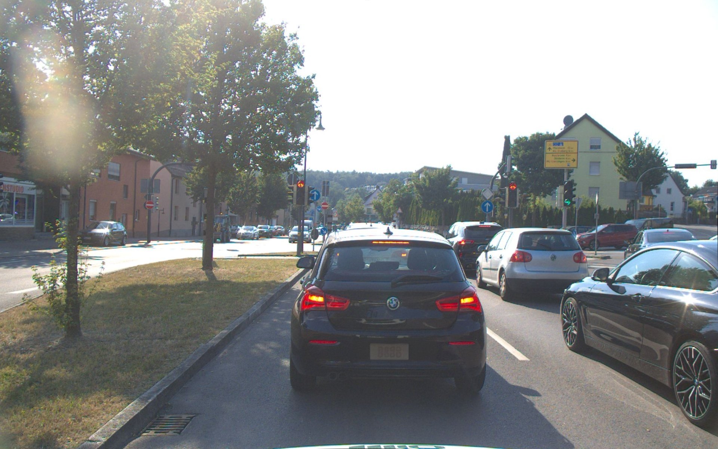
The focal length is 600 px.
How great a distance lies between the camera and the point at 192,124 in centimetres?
1559

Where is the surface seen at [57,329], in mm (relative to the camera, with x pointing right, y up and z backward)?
(-3864, -1297, -7598)

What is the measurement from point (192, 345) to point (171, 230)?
5689 cm

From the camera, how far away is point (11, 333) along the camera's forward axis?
294 inches

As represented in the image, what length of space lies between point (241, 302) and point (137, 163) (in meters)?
46.2

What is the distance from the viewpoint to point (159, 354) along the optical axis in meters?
6.32

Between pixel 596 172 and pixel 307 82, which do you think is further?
pixel 596 172

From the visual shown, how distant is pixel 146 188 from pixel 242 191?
30.3 meters

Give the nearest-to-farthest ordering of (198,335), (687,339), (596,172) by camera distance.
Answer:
1. (687,339)
2. (198,335)
3. (596,172)

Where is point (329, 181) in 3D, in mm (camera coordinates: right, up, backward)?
(-2982, 3140, -50328)

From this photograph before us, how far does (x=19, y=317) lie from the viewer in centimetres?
874

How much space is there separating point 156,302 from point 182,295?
128 centimetres

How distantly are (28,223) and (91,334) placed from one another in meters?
34.0

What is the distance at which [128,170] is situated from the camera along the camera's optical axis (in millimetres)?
50961

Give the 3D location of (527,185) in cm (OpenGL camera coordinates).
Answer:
(1428, 297, -5297)

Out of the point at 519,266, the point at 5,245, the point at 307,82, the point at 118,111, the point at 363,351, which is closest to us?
the point at 363,351

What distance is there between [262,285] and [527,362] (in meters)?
7.97

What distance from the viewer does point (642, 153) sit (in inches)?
2243

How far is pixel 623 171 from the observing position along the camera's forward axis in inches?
2323

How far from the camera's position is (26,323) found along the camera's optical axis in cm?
816

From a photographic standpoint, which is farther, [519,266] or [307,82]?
[307,82]

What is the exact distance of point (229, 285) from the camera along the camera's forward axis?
44.5 ft

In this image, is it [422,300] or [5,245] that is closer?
[422,300]
